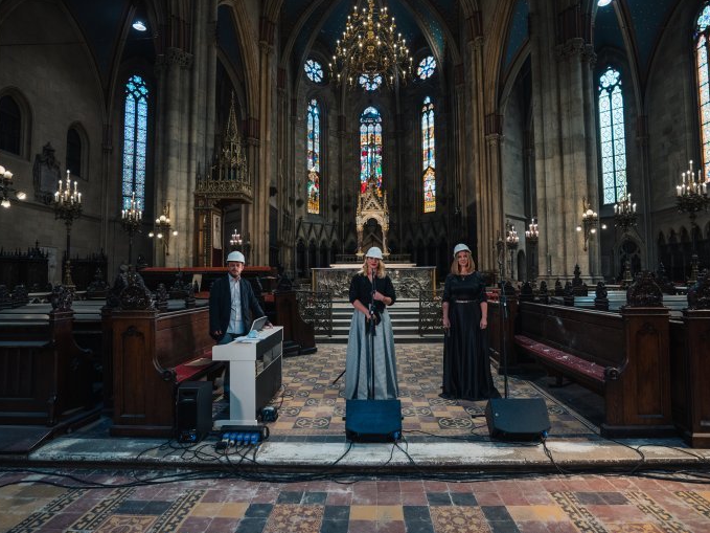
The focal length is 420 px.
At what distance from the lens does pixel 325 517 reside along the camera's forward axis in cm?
286

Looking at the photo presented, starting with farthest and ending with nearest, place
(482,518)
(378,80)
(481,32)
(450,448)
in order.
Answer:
(378,80) > (481,32) > (450,448) > (482,518)

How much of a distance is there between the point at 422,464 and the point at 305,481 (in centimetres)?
96

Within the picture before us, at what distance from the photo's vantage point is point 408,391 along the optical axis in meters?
6.04

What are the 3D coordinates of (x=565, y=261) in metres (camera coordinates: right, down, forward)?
(6.53, -0.17, 13.05)

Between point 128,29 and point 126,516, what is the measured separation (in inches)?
973

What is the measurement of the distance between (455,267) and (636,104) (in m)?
23.8

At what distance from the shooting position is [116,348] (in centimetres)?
423

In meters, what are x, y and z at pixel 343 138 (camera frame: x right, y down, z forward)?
(-0.80, -9.29, 30.75)

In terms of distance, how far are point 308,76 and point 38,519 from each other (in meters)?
30.6

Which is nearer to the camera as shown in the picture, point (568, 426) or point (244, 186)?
point (568, 426)

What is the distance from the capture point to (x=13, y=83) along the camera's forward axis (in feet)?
55.1

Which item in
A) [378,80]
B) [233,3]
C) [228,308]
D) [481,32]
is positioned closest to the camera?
[228,308]

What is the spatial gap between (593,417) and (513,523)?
253cm

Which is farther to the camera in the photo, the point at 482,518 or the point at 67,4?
the point at 67,4

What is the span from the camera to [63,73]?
64.7ft

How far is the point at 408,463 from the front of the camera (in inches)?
139

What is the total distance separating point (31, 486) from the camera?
340 cm

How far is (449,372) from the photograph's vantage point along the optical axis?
220 inches

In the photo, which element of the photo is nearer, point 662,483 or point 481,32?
point 662,483

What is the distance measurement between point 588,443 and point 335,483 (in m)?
2.36

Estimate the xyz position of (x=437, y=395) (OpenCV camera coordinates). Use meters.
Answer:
(1.13, 1.74, 5.77)

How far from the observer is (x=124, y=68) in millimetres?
23134
